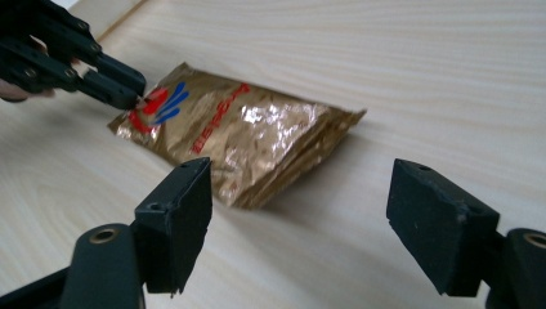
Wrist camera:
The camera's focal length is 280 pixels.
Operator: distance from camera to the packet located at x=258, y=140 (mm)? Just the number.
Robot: 181
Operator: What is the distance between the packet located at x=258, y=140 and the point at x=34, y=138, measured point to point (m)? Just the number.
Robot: 0.285
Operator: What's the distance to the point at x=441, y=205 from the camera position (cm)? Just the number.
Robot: 7.3
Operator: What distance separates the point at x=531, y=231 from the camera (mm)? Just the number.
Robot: 63
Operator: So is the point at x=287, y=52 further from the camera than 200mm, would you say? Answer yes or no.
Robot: Yes
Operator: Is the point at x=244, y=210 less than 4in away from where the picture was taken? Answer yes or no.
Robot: No
